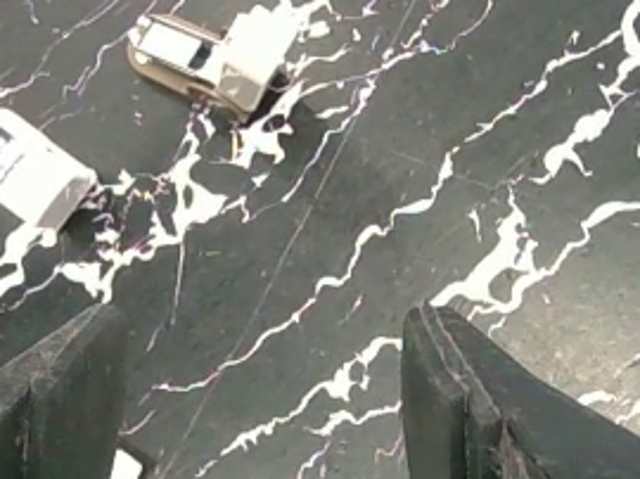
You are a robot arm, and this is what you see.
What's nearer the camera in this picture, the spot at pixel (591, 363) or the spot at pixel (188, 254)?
The spot at pixel (591, 363).
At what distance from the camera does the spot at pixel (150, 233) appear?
35.6 cm.
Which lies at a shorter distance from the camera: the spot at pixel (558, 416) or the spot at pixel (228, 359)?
The spot at pixel (558, 416).
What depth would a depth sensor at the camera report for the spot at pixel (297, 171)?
34.7 cm.
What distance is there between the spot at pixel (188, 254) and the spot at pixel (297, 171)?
5.1 cm.
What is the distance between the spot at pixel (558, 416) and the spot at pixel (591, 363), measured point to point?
21.8 cm.
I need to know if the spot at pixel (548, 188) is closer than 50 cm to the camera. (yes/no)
Yes.
